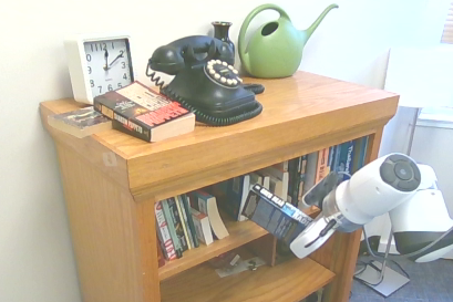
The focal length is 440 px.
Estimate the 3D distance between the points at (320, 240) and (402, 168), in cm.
19.7
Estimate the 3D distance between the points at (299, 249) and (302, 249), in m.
0.008
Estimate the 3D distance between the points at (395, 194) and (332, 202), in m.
0.132
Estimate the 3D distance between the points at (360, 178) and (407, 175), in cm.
7.3
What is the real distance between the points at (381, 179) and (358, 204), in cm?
6.6
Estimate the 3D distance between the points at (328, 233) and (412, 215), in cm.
15.5
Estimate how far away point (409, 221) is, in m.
0.729
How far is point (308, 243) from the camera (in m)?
0.809
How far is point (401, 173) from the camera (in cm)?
70.2
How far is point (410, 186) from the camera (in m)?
0.695
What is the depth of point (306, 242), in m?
0.823
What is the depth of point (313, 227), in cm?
82.1
